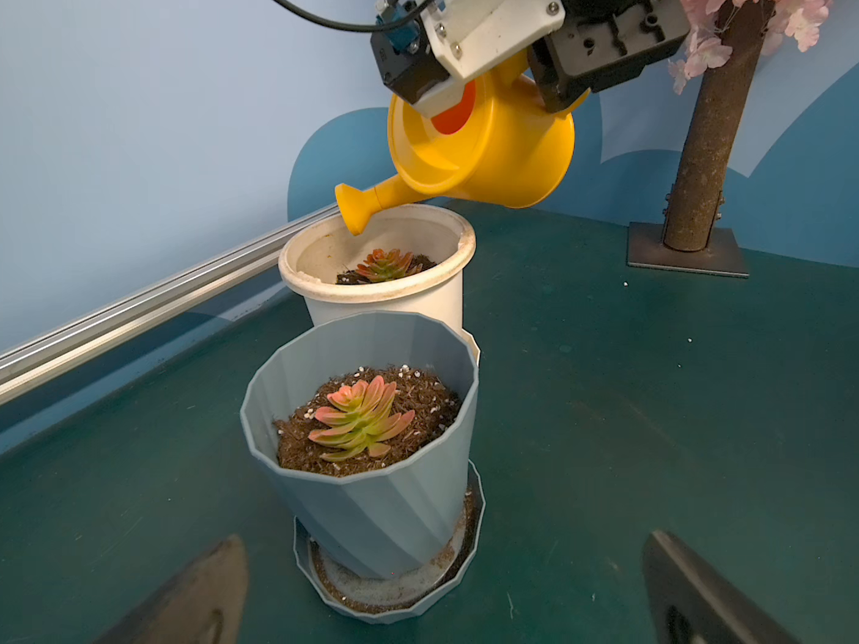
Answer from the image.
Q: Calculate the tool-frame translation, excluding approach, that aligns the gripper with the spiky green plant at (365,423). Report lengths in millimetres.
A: To line the gripper up with the spiky green plant at (365,423) in its own frame, it should move 48 millimetres left and 81 millimetres down.
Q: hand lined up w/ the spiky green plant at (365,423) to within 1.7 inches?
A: No.
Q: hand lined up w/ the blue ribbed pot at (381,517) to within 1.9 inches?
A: No.
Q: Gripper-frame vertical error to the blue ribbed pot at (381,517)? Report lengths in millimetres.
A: The up/down offset of the blue ribbed pot at (381,517) from the tool axis, in the gripper's frame, is 88 millimetres down.
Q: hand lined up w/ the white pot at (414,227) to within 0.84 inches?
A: No.
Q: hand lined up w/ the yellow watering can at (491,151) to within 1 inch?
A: No.
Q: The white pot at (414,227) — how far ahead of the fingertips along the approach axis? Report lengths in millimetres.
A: The forward offset of the white pot at (414,227) from the gripper's fingertips along the gripper's axis is 327 millimetres.
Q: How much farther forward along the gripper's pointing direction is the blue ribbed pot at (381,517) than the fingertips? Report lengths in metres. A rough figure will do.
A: The approach depth from the fingertips to the blue ribbed pot at (381,517) is about 0.07 metres.
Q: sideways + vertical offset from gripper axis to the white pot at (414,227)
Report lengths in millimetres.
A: To line the gripper up with the white pot at (414,227) in its own frame, it should move 31 millimetres left and 29 millimetres down.
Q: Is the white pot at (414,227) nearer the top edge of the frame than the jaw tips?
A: Yes.
